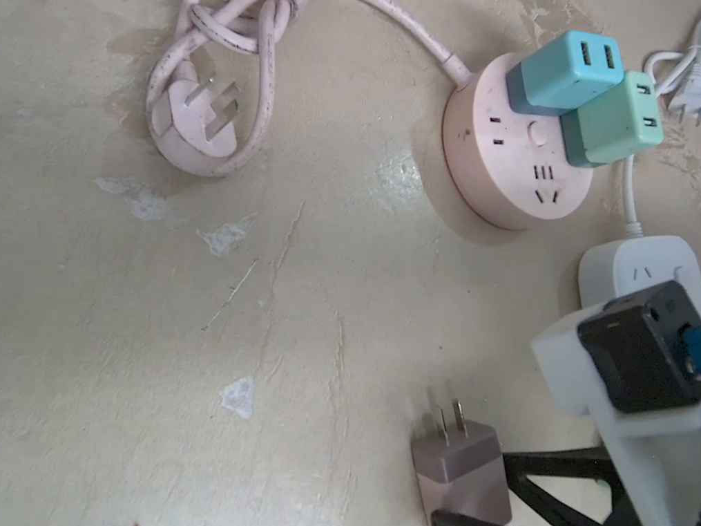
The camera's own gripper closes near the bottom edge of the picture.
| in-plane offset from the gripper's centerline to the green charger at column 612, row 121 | 15.8 cm to the right, 2.9 cm up. |
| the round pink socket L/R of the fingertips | Right. |
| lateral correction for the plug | 5.9 cm to the right. |
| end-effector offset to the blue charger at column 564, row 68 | 12.1 cm to the right, 5.7 cm up, 19.3 cm forward. |
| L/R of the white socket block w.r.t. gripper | Right. |
